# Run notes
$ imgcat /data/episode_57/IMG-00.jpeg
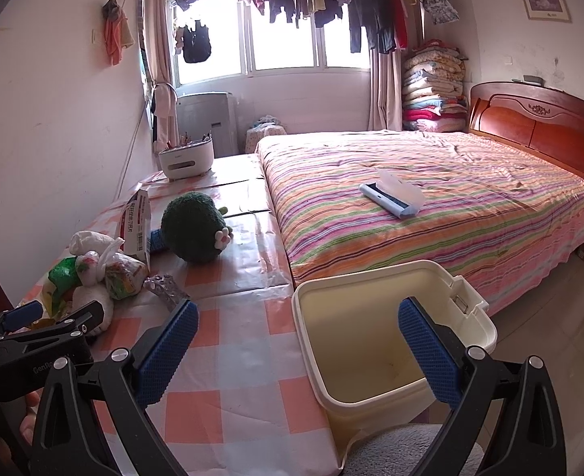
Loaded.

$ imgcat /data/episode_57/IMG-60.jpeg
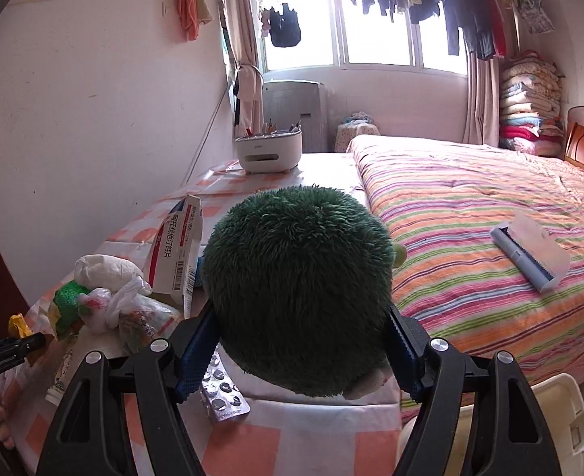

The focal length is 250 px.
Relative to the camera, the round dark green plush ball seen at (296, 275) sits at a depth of 85 millimeters.
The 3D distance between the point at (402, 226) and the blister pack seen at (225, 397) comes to 385 millimeters.
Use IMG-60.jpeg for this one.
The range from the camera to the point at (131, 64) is 599 millimeters.
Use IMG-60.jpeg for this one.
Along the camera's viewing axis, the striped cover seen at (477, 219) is 374 millimeters out.
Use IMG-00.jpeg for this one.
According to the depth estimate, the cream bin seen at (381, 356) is 361 millimeters from the camera.
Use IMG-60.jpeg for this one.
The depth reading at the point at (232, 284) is 94 millimeters.
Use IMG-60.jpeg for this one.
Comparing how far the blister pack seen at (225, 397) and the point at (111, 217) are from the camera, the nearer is the blister pack seen at (225, 397).
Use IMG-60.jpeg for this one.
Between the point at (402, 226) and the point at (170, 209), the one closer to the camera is the point at (402, 226).
